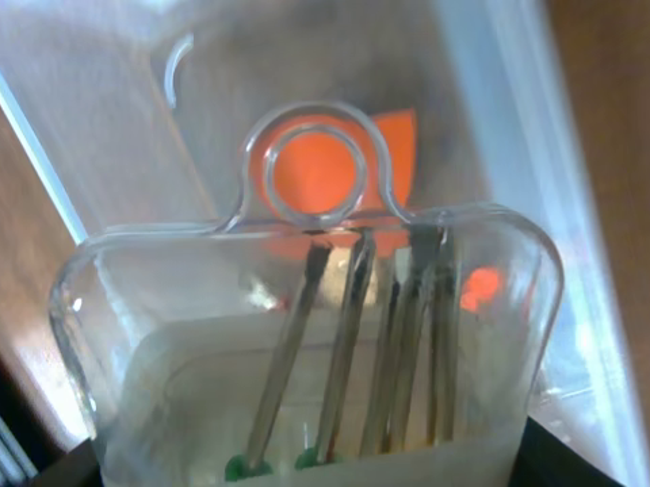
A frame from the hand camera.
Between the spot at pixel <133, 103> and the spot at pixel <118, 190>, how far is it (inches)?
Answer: 2.2 in
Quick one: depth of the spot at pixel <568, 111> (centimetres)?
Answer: 23.2 cm
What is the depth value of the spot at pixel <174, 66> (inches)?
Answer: 9.9 in
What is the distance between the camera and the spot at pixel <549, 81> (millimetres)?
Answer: 228 mm
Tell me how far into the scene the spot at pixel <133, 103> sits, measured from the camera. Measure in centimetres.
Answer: 26.1 cm
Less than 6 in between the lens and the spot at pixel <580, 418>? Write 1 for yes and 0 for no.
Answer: 0
